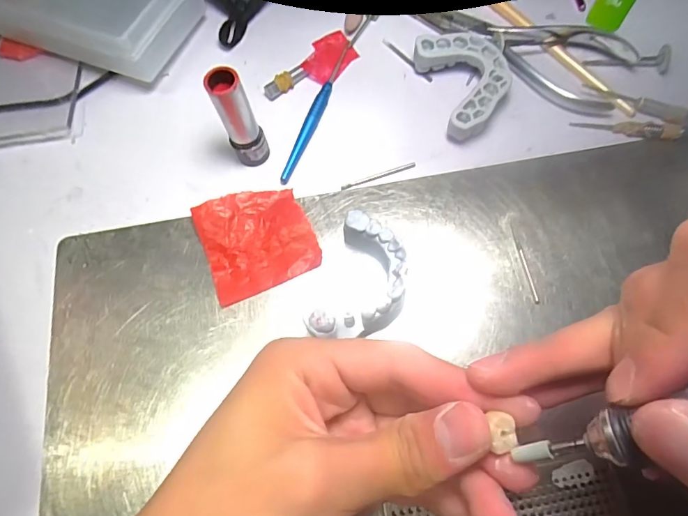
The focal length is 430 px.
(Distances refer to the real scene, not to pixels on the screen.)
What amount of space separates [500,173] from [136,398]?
0.222m

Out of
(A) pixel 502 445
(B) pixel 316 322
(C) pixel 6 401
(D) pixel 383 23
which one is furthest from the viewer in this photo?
(D) pixel 383 23

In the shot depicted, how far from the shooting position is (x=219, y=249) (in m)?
0.230

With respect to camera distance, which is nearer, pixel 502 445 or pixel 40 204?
pixel 502 445

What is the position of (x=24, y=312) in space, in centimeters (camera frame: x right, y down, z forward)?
(-16.3, 2.8, 22.9)

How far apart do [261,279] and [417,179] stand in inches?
4.01

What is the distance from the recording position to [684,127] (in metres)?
0.235

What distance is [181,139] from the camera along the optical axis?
0.259 meters

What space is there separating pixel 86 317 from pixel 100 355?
0.022m

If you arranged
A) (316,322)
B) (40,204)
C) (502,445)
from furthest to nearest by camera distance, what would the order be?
(40,204), (316,322), (502,445)

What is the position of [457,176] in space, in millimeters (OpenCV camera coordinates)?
(64, -46, 239)

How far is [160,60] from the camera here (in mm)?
260

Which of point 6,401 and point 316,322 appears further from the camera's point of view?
point 6,401

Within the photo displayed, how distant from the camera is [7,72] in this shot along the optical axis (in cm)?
27.9

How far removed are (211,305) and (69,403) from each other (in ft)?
0.258

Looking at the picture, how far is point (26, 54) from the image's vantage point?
281 millimetres

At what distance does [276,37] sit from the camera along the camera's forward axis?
0.283 m

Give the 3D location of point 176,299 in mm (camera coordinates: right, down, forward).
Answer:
(-85, 21, 224)

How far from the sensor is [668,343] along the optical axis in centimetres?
10.1

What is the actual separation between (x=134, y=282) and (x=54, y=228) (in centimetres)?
6.0

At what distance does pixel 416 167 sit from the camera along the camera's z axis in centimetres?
24.3

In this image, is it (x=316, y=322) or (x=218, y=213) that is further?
(x=218, y=213)
